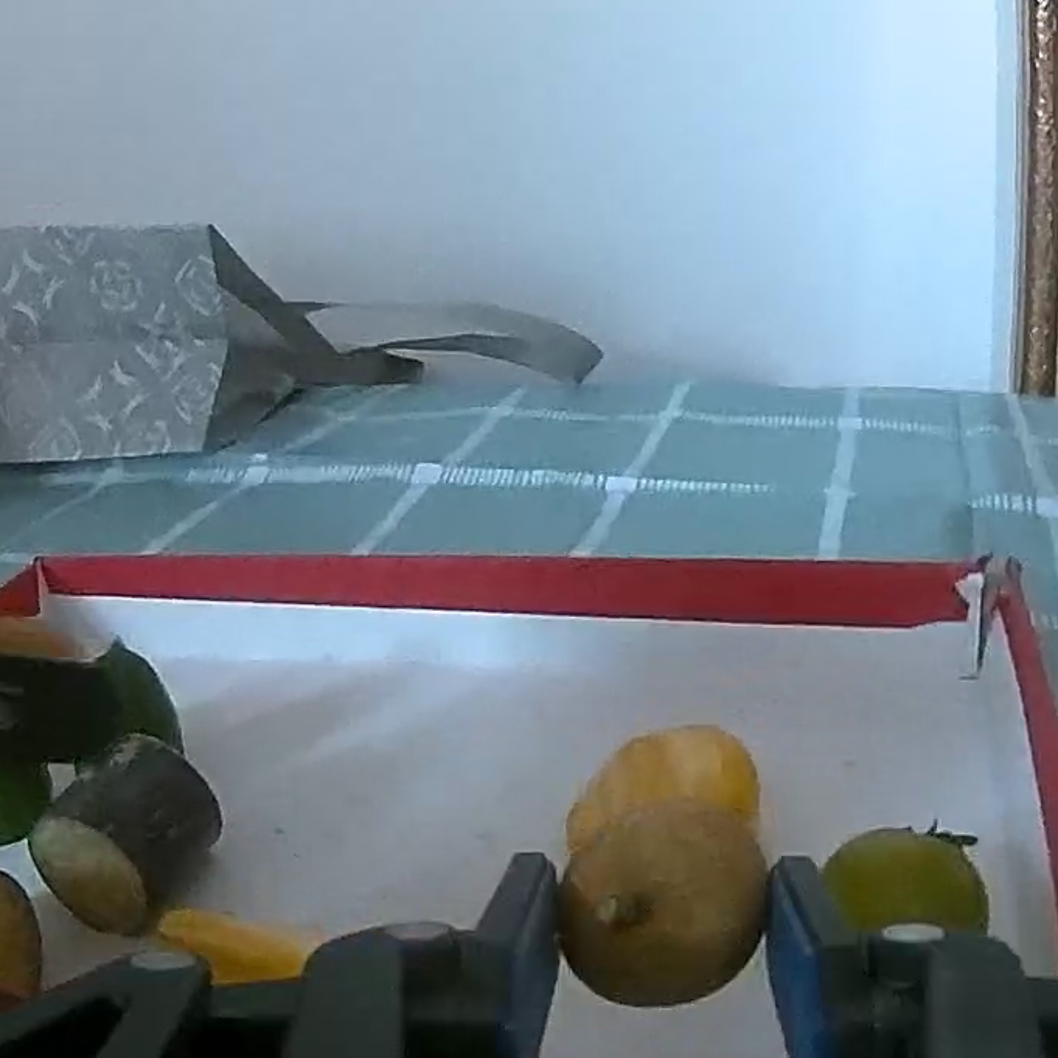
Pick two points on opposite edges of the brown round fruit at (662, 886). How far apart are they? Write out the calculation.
Physical size: about 2.5 cm
Edge pixels: (662, 803), (662, 1005)
Apparent size = 1005 - 803 = 202 px
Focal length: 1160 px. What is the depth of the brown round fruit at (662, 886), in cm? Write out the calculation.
Depth = focal length * physical size / apparent size = 1160 * 2.5 / 202 = 14.4 cm
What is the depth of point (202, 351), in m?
0.55
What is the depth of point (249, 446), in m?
0.56
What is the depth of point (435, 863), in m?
0.27
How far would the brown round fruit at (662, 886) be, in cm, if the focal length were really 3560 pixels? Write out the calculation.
Depth = focal length * physical size / apparent size = 3560 * 2.5 / 202 = 44.1 cm
